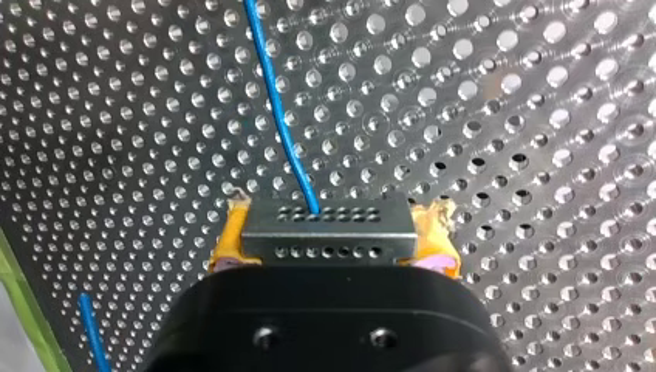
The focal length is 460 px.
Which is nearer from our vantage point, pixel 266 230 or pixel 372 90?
pixel 266 230

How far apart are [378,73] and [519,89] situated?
0.241 feet

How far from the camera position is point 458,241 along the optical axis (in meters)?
0.290

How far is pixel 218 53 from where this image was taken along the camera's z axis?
0.904 ft

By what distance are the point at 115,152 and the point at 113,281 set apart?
12.3 cm

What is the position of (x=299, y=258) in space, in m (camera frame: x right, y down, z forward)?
(-0.007, 0.014, 0.110)

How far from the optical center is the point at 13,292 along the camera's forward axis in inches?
17.93

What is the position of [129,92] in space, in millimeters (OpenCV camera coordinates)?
(-133, -70, 309)

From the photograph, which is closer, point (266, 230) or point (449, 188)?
point (266, 230)

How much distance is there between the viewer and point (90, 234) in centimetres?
38.5

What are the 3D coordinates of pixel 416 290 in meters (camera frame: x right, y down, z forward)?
(0.016, 0.017, 0.084)

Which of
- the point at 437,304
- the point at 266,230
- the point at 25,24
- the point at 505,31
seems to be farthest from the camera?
the point at 25,24

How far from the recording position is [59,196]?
375mm

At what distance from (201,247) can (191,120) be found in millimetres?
97

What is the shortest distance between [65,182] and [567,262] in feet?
1.182

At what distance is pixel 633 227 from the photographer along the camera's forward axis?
0.827ft

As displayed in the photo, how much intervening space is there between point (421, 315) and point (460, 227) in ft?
0.710

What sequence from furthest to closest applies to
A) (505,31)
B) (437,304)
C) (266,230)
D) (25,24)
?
(25,24) > (505,31) > (266,230) > (437,304)

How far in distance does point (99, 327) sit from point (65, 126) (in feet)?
0.646

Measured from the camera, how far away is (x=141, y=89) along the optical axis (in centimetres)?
30.4

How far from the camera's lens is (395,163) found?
27.9cm

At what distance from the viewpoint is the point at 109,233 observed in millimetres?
374
